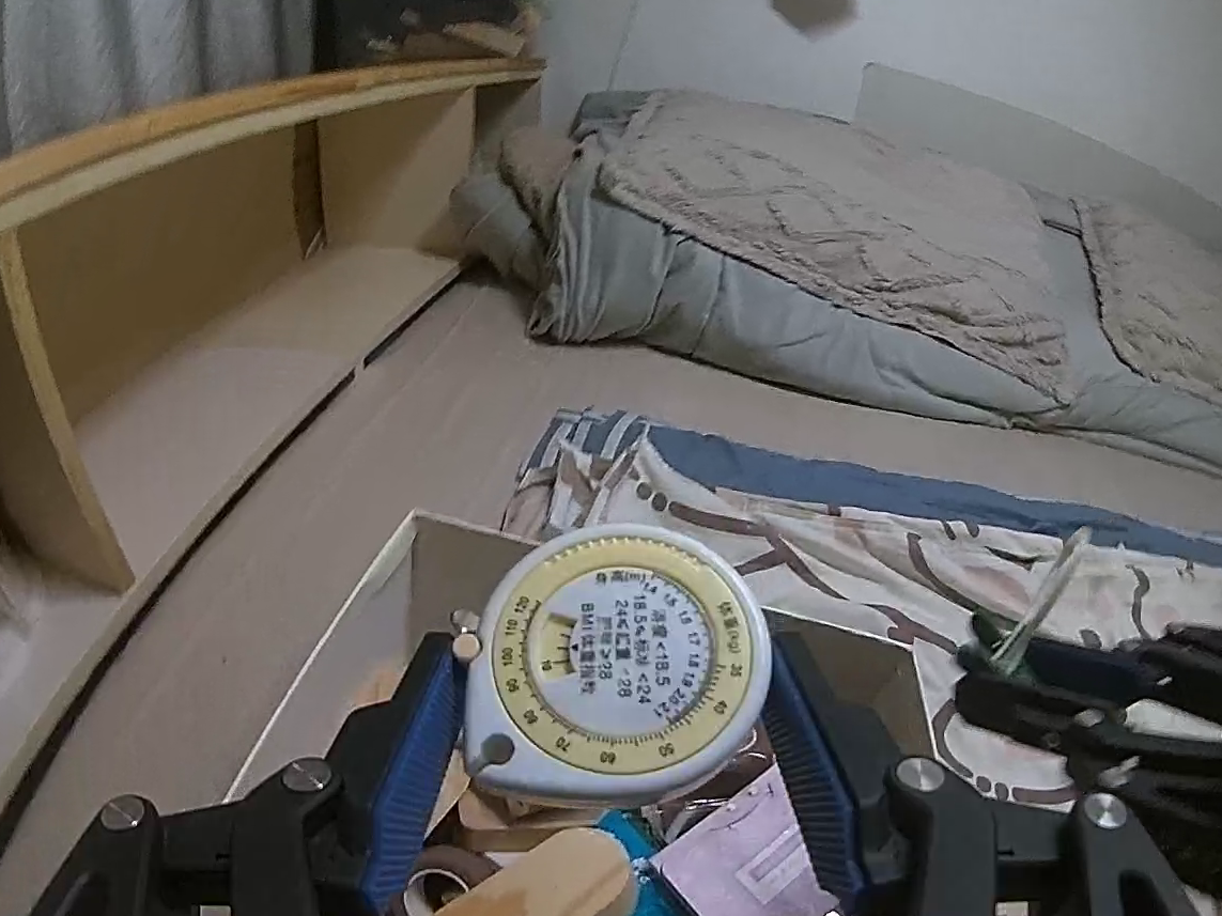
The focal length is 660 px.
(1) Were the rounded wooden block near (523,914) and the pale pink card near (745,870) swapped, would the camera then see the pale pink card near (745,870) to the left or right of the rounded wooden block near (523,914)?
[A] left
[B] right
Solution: A
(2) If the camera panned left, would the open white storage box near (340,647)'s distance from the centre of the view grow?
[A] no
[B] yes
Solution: A
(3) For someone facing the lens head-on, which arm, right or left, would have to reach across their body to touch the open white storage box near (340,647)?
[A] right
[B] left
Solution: B
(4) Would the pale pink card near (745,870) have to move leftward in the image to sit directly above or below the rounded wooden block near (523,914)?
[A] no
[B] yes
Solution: B
